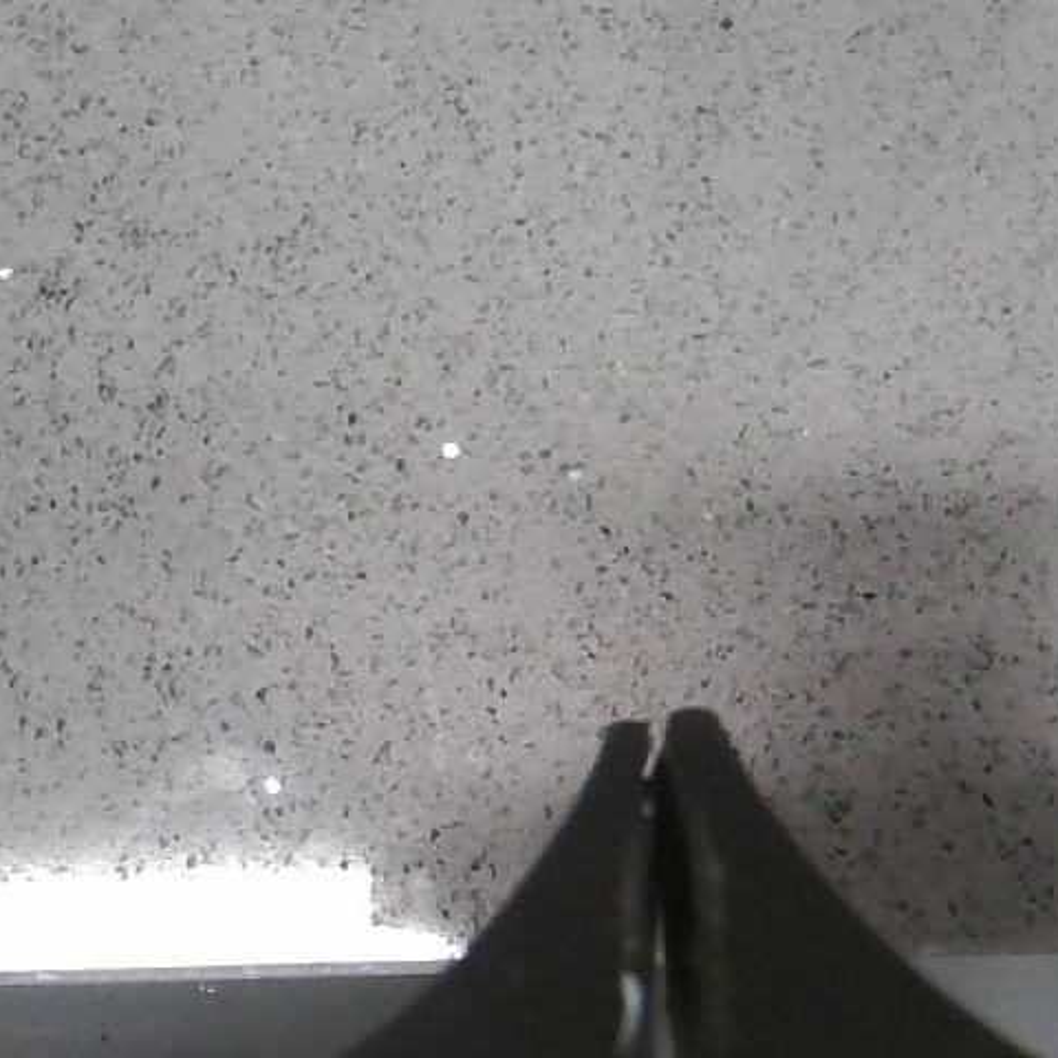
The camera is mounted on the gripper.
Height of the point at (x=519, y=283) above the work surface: 0 millimeters.
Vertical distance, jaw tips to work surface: 115 millimeters.
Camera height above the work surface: 235 millimeters.
